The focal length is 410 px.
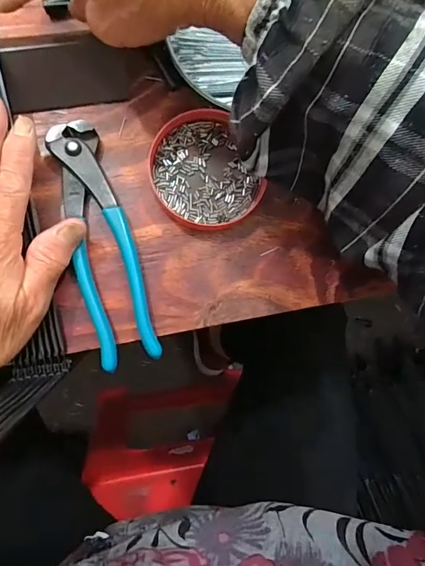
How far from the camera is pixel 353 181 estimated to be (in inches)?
8.52

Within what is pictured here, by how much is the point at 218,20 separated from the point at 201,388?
0.873 metres

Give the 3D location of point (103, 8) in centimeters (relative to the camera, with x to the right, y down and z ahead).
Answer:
(-5.6, -14.2, 21.2)

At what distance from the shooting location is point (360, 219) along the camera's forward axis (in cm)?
23.3

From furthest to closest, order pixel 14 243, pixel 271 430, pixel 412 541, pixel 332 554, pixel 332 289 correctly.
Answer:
pixel 271 430 → pixel 332 289 → pixel 14 243 → pixel 332 554 → pixel 412 541

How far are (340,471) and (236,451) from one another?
122 millimetres

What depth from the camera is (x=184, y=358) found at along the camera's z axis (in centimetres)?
98.8

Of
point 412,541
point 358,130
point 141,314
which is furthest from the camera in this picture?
point 141,314

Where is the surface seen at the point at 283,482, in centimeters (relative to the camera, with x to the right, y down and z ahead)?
(8.1, 22.7, 46.7)

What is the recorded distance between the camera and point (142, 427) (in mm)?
1131

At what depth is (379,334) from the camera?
3.498ft

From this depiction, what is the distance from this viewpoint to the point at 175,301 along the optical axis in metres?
0.282

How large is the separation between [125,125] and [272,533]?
0.286m

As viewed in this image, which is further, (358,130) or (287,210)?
(287,210)

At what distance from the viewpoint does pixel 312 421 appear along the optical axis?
47.9 cm

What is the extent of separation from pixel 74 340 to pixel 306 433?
0.317 metres

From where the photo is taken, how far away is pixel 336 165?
0.712 feet

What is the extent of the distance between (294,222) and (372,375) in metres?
0.906

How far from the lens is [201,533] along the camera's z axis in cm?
27.5

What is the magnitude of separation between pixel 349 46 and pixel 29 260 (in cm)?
20.2

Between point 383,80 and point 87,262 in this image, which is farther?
point 87,262

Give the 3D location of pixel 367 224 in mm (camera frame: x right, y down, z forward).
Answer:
(87, -33, 231)

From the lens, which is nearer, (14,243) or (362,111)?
(362,111)
